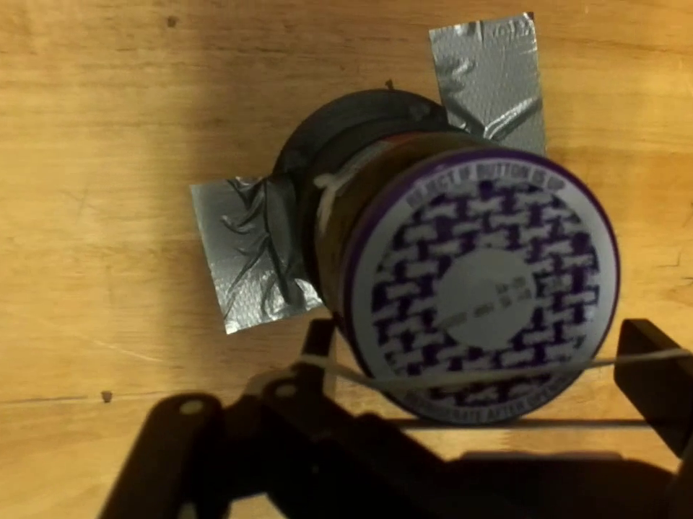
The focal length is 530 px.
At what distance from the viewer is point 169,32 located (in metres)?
0.223

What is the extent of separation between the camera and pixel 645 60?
0.799ft

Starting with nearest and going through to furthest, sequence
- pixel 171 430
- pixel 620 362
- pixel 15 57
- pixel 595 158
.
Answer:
pixel 171 430
pixel 620 362
pixel 15 57
pixel 595 158

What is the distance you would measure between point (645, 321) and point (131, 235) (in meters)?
0.208

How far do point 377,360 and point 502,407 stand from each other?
0.033 meters

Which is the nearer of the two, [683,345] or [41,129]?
[41,129]

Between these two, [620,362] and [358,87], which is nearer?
[620,362]

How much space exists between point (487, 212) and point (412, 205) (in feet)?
0.054

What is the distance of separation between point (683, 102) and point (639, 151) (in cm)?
3.1

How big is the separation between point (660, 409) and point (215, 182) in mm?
191

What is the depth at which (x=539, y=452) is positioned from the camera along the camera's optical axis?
11.78 inches

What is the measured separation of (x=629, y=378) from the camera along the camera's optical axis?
148 mm

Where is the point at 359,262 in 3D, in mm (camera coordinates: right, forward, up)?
(3, 115, -1)

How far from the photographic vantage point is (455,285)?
0.380ft

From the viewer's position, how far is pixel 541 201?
0.113m

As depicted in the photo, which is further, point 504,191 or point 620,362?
point 620,362

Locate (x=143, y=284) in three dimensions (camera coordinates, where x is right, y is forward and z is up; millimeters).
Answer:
(-93, 250, -12)

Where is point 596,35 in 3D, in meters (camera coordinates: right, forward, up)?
(0.116, 0.239, 0.104)

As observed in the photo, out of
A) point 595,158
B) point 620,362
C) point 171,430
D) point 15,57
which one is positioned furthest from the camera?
point 595,158

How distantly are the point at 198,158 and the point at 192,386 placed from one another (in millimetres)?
111

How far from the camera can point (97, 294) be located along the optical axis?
0.818 ft

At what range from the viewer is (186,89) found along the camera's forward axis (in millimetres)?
229

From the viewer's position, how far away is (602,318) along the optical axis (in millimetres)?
121
